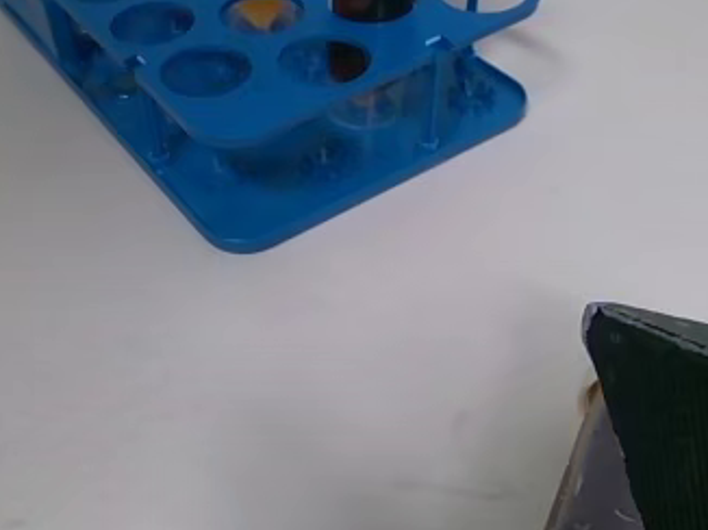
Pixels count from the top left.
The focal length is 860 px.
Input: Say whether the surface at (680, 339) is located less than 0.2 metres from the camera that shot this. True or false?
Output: true
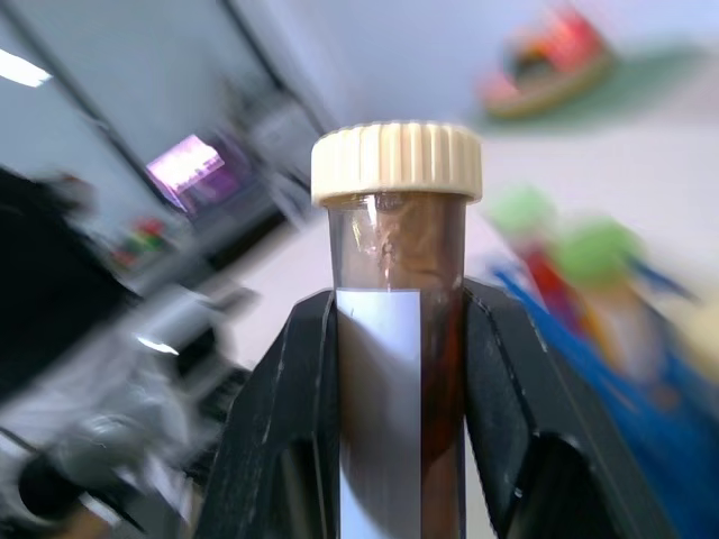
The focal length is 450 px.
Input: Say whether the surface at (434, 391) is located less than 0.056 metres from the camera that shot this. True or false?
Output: false
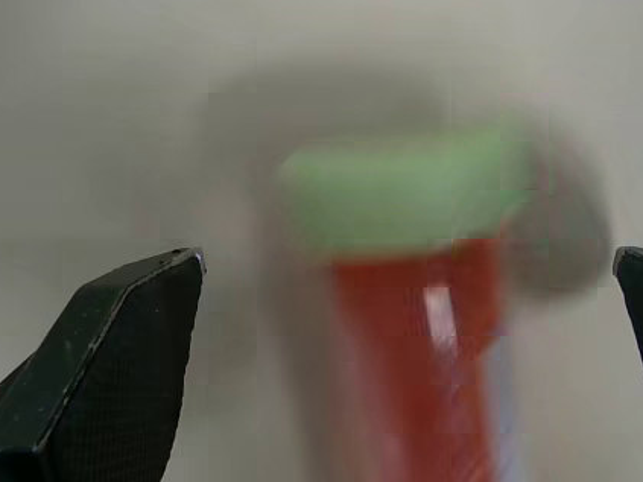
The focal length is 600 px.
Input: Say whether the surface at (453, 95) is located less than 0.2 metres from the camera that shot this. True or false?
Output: true
